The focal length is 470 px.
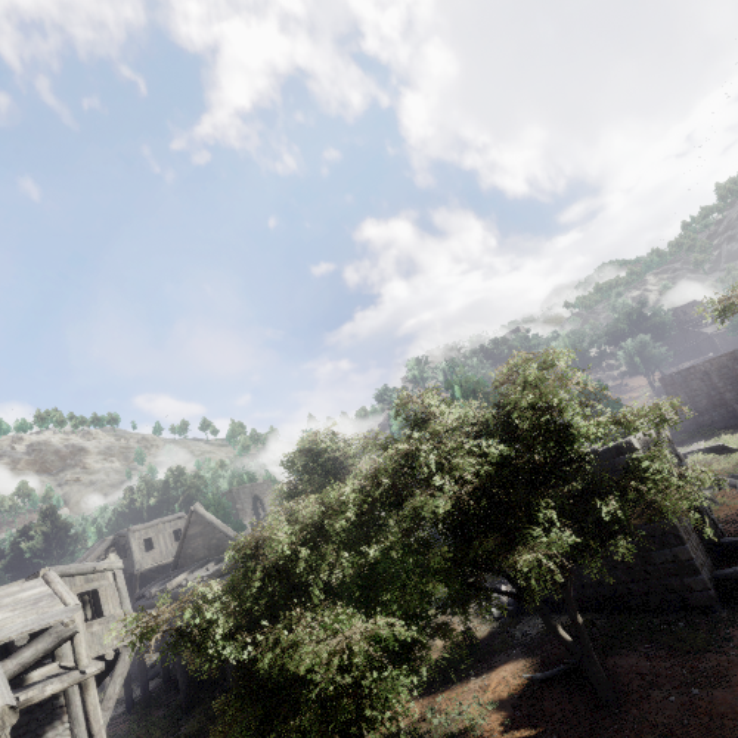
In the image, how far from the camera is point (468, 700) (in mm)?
13960

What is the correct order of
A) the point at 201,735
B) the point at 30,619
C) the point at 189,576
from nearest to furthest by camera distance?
the point at 30,619, the point at 201,735, the point at 189,576

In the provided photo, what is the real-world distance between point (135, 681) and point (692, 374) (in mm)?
51450

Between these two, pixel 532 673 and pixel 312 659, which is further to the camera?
pixel 532 673

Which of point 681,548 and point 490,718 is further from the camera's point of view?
point 681,548

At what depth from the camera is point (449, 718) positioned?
13.6 meters

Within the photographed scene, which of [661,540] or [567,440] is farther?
[661,540]

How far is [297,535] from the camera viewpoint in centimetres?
957

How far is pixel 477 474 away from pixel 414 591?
110 inches

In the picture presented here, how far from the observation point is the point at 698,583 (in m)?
14.9

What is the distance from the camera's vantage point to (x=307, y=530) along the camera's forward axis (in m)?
9.77

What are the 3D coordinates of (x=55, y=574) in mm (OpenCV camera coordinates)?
(-10406, 6809, 14772)

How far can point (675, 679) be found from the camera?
38.1 feet

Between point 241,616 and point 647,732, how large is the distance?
8.73m

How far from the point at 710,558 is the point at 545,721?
834 centimetres

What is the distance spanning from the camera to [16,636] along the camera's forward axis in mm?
11953

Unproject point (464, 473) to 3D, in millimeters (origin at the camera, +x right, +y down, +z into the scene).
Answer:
(2018, 2302, 10635)

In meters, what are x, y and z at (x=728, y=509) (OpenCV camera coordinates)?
(16.06, 6.40, 22.92)

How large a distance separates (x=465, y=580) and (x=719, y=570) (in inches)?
377

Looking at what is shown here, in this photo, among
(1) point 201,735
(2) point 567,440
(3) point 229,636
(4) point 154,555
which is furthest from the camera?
(4) point 154,555

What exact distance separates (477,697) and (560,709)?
2.50m

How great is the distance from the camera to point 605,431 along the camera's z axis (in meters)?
11.4

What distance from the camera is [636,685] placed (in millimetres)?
11792
